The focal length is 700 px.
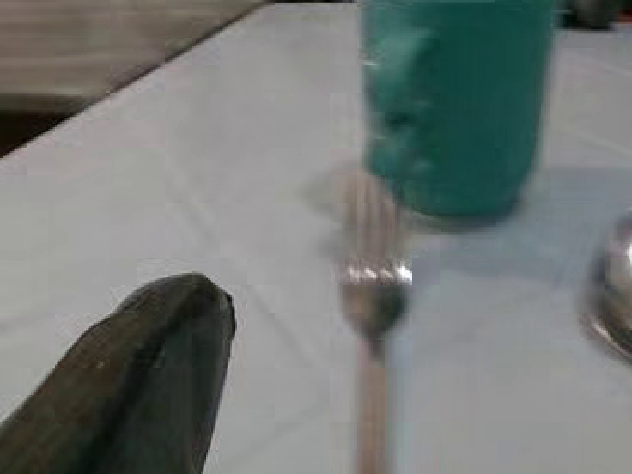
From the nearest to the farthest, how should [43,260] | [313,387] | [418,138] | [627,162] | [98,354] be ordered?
1. [98,354]
2. [313,387]
3. [418,138]
4. [43,260]
5. [627,162]

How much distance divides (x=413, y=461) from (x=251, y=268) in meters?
0.116

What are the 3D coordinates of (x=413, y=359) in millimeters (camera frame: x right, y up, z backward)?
(30, -38, -214)

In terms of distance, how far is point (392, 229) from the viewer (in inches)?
11.02

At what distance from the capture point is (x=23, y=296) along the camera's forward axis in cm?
26.8

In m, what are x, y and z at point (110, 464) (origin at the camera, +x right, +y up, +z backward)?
(-0.018, -0.021, -0.064)

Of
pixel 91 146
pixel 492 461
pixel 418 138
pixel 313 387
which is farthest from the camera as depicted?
pixel 91 146

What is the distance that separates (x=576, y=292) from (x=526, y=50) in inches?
3.47

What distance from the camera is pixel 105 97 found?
51.1 cm

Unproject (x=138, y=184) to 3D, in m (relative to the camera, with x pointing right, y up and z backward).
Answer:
(-0.087, 0.025, -0.356)

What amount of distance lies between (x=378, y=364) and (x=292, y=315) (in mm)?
41

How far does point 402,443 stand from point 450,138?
11.9 cm

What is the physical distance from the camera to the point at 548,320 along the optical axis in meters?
0.226

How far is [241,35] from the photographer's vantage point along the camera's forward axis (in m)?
0.642

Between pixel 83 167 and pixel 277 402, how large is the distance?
0.740ft

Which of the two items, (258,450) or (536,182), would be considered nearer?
(258,450)

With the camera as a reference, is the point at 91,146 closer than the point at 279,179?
No

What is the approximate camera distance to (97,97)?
20.10 inches

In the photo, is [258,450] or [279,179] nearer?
[258,450]

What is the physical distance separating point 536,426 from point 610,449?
0.020m

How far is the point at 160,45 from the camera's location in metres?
0.610

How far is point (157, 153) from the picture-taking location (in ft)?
1.283

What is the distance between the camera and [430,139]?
252mm
